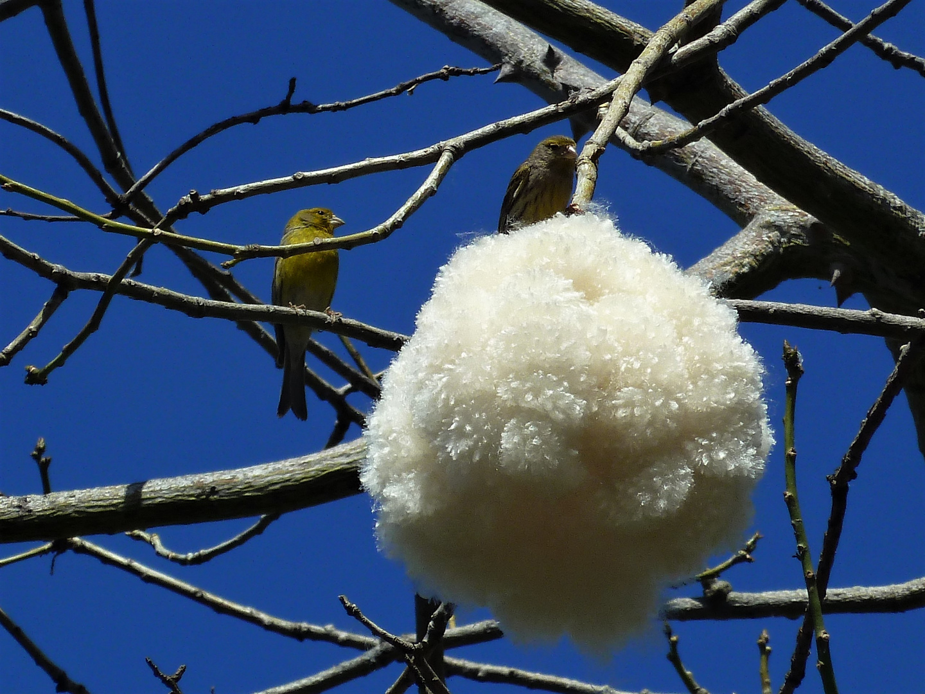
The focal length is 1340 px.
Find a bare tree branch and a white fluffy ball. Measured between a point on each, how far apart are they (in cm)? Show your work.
Bare tree branch: pixel (300, 109), depth ≈ 89.6 cm
White fluffy ball: pixel (565, 433), depth ≈ 60.9 cm
Difference across the image ≈ 25.2 cm
Depth difference = 89.6 − 60.9 = 28.7 cm
Straight-line distance = √(difference across the image² + depth difference²) = √(25.2² + 28.7²) = 38.2 cm
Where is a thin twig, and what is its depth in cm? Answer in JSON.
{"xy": [395, 162], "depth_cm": 70.5}
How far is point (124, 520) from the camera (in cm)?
89.5
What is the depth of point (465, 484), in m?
0.624
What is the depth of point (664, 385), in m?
0.617
